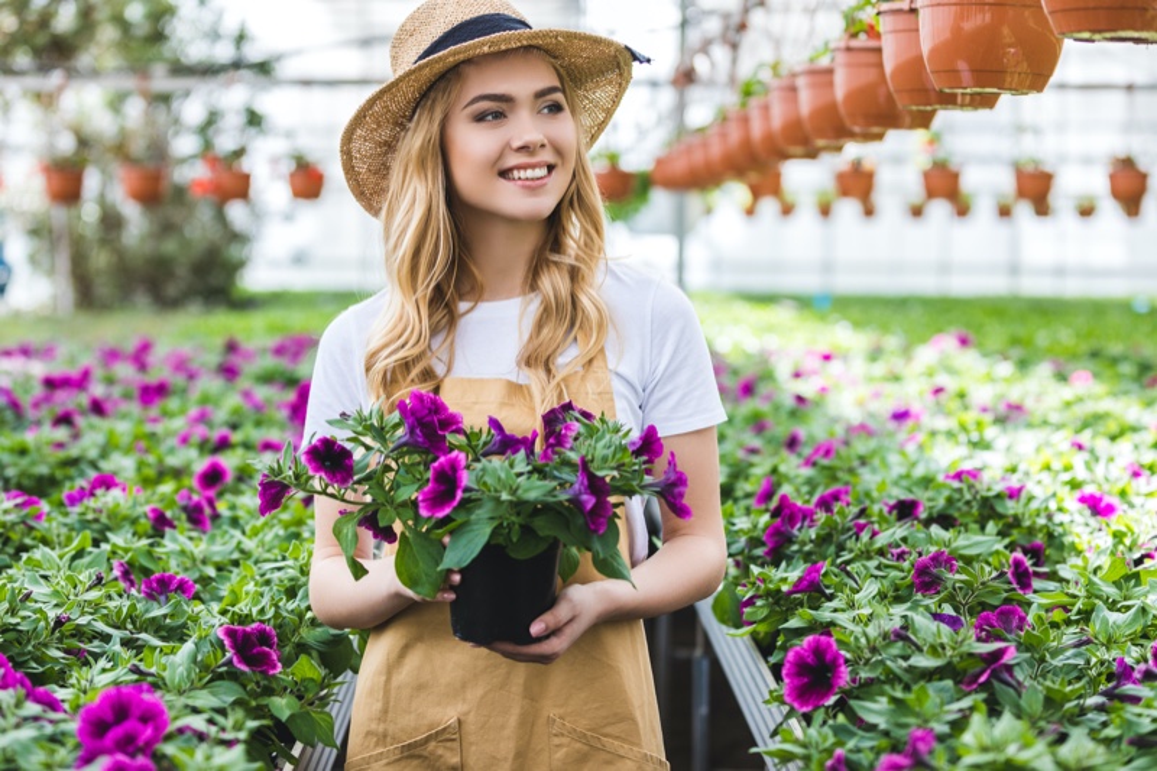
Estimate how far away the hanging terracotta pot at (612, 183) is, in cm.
971.9
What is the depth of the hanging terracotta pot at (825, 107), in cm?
322.0
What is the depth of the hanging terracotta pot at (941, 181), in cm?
935.9
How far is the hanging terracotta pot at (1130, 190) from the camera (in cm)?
855.5
